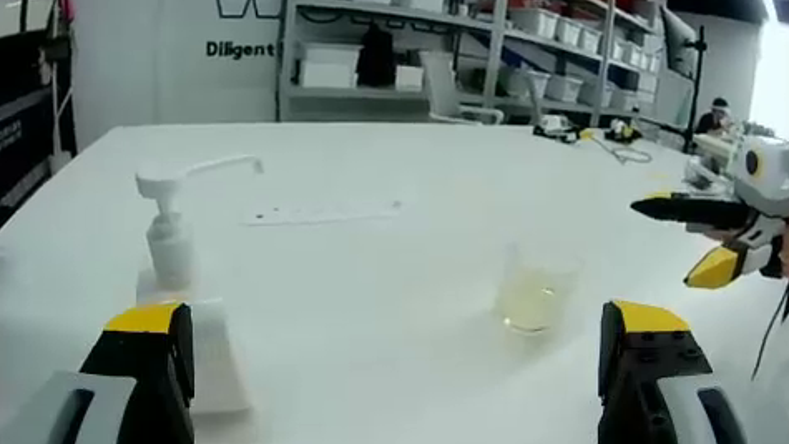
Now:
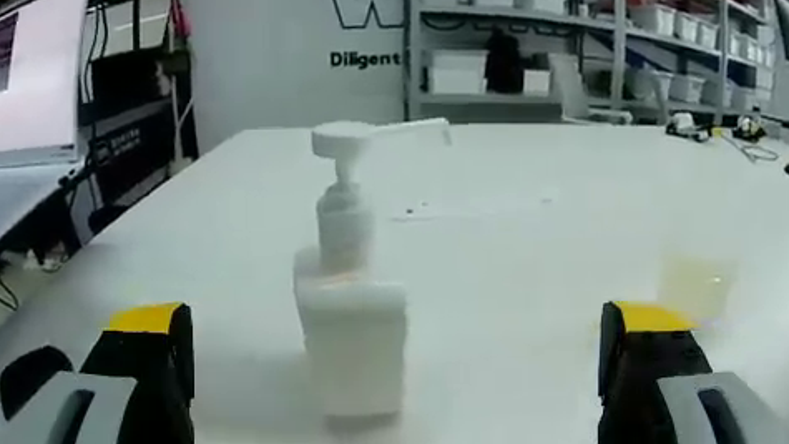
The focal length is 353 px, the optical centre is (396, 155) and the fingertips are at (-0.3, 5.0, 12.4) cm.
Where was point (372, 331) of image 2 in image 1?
[203, 341]
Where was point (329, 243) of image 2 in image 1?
[160, 267]
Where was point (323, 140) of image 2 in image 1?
[144, 183]
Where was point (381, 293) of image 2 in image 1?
[206, 309]
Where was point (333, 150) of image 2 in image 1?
[152, 191]
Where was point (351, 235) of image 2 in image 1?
[174, 261]
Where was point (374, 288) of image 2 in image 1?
[200, 304]
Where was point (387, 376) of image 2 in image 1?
[226, 379]
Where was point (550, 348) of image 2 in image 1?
[391, 351]
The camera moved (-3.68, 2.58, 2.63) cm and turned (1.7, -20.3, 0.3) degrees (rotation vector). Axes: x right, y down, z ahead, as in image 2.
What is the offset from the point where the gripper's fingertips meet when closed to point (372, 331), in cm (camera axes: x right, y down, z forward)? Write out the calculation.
In image 1: (203, 341)
Lens distortion: too large to triangulate
Depth by eye ≈ 16.2 cm
Right of the camera ≈ -1.2 cm
Down from the camera ≈ 8.8 cm
Offset = (right, down, depth) - fingertips = (-1.2, 8.8, 16.2) - (-0.3, 5.0, 12.4) = (-0.9, 3.8, 3.8) cm
If I closed now, would that point be between the fingertips? no
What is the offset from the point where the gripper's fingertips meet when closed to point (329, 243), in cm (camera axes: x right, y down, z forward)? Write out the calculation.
In image 1: (160, 267)
Lens distortion: too large to triangulate
Depth by eye ≈ 17.2 cm
Right of the camera ≈ -3.4 cm
Down from the camera ≈ 4.4 cm
Offset = (right, down, depth) - fingertips = (-3.4, 4.4, 17.2) - (-0.3, 5.0, 12.4) = (-3.1, -0.6, 4.8) cm
If I closed now, would that point be between the fingertips? no
